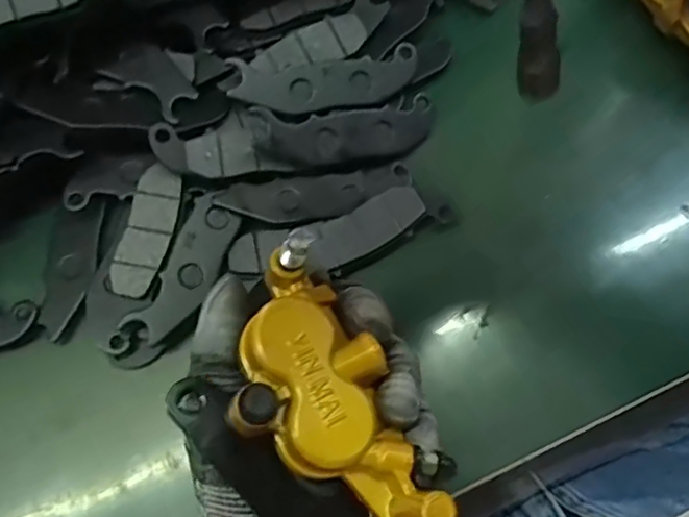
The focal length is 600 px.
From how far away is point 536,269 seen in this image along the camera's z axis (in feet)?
1.633

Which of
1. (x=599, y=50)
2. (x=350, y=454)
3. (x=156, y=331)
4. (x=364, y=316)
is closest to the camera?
(x=350, y=454)

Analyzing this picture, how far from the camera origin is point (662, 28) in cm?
35.4

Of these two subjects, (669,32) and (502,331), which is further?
(502,331)

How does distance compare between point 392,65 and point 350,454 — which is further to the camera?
point 392,65

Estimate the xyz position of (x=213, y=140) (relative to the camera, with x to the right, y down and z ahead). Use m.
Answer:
(-0.067, -0.061, 0.310)

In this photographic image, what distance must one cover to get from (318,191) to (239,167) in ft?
0.142

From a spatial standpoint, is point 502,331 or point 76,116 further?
point 502,331

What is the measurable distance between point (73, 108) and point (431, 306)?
349 millimetres

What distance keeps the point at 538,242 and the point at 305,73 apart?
255 millimetres

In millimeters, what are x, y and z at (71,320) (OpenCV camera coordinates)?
(-139, 31, 307)

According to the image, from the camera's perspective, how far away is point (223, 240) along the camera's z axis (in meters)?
0.315

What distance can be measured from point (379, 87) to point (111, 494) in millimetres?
248

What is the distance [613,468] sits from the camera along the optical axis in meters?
0.322

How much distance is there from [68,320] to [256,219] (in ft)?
0.355

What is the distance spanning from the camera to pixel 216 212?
31.6 centimetres

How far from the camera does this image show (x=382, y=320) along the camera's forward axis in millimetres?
231

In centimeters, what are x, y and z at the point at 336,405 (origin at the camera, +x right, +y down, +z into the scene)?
(-0.3, 5.0, 20.5)

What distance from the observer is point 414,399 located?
0.223 meters

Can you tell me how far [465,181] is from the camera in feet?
1.650

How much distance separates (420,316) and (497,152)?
6.57 inches

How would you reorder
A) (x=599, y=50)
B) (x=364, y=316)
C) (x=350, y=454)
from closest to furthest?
1. (x=350, y=454)
2. (x=364, y=316)
3. (x=599, y=50)

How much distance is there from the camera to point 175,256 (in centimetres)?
30.7
